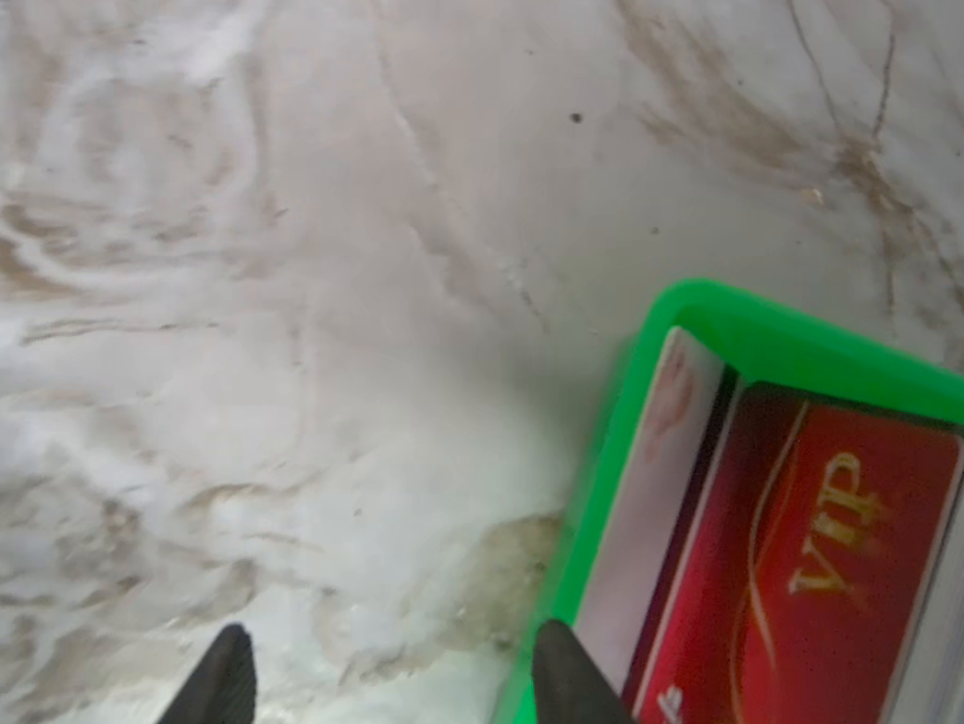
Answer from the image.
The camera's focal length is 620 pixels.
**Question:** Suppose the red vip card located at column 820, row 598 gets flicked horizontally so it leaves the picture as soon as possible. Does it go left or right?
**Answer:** right

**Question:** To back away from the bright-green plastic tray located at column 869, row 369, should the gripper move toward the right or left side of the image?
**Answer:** left

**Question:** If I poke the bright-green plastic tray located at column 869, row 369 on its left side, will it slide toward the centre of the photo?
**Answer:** no

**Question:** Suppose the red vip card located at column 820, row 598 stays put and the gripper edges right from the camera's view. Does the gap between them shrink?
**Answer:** yes

